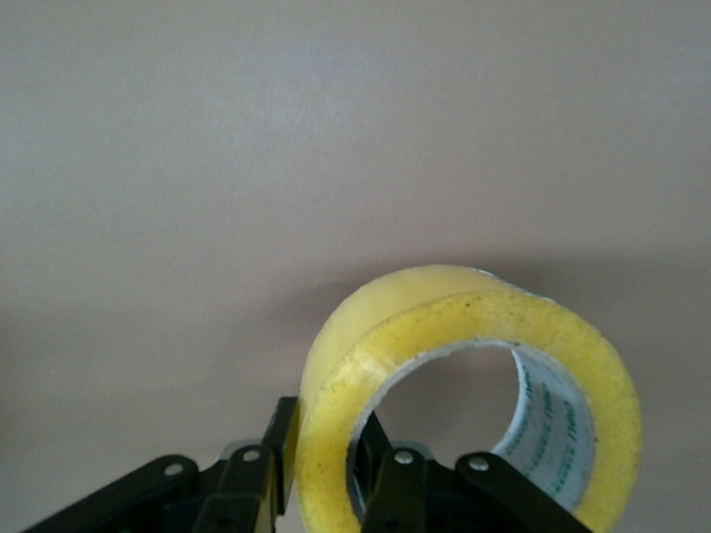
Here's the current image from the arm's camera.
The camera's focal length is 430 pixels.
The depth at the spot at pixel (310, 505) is 133 mm.
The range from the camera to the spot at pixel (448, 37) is 207 mm.
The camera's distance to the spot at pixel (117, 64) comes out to 221 mm.
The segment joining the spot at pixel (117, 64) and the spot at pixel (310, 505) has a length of 229 mm.
